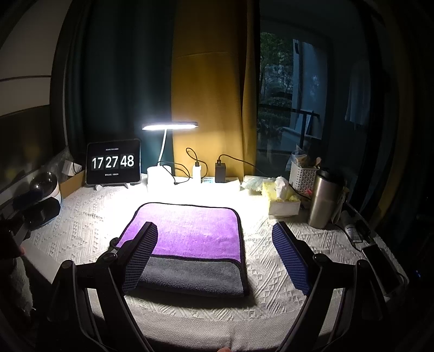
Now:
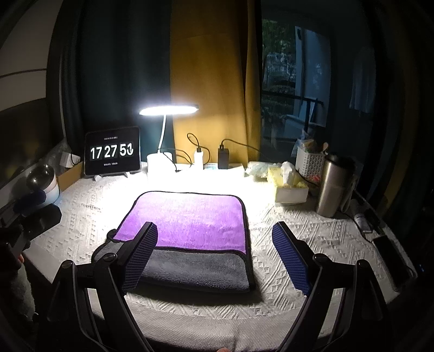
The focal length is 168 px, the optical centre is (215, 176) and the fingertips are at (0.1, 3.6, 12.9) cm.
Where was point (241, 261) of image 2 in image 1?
[236, 268]
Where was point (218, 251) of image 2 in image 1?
[215, 260]
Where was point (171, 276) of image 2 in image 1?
[172, 281]
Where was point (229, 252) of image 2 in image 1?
[225, 260]
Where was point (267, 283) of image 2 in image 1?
[260, 289]
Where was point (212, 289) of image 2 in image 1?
[209, 294]
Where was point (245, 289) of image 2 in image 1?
[240, 294]
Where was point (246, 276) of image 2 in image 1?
[241, 282]
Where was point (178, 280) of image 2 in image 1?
[178, 285]
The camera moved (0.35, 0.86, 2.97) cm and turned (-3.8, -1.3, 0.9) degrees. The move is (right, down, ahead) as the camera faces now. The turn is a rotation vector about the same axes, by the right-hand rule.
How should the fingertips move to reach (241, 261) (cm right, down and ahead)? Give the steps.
In image 1: (236, 268)
Lens distortion: too large to triangulate
Estimated depth ≈ 27.2 cm
Right of the camera ≈ 4.7 cm
Down from the camera ≈ 15.2 cm
From the fingertips = (right, down, depth) - fingertips = (4.7, 15.2, 27.2) - (0.1, 3.6, 12.9) = (4.6, 11.6, 14.3) cm
Between the fingers? no
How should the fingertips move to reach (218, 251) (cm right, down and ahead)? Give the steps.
In image 1: (215, 260)
Lens distortion: small
Without the rotation = (215, 260) rotated by (3.8, 1.3, -0.9) degrees = (220, 246)
Parallax in y = 246 - 251 = -5 px, too small to triangulate
Estimated depth ≈ 29.8 cm
Right of the camera ≈ 0.6 cm
Down from the camera ≈ 14.4 cm
From the fingertips = (right, down, depth) - fingertips = (0.6, 14.4, 29.8) - (0.1, 3.6, 12.9) = (0.5, 10.8, 16.9) cm
Between the fingers? no
